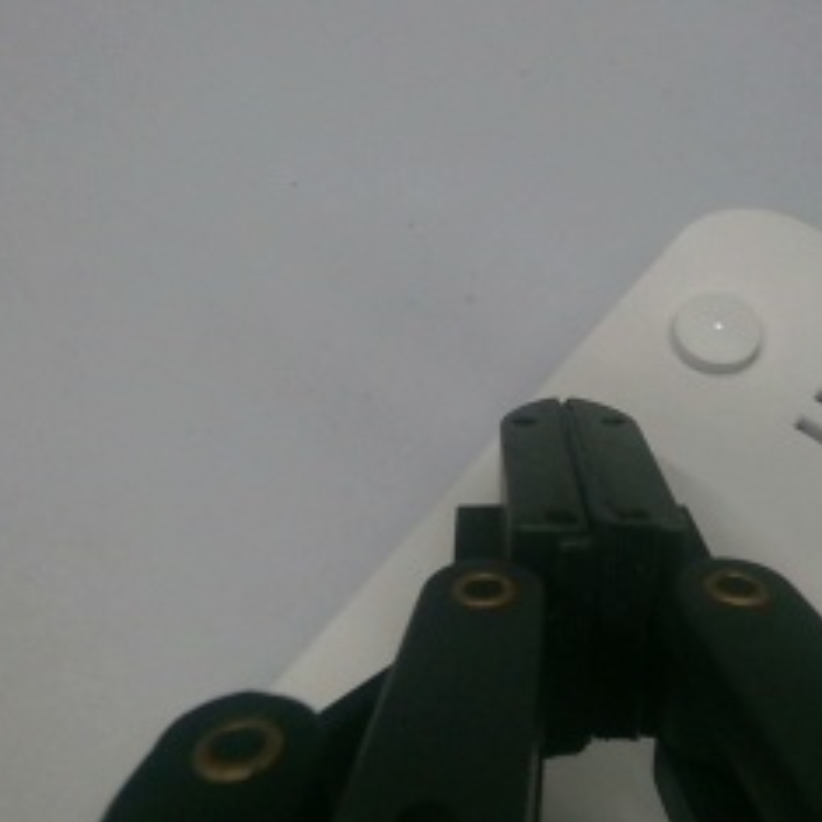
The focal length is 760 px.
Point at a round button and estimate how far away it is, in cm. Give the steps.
Position in the image: (718, 327)
Edge pixels: (673, 334), (760, 334)
Apparent size = 760 - 673 = 87 px
Real size ≈ 1.4 cm
Distance = focal length × real size / apparent size = 760 × 1.4 / 87 = 12.2 cm
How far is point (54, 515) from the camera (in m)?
0.14
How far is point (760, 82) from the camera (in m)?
0.20
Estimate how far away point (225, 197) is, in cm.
18.1
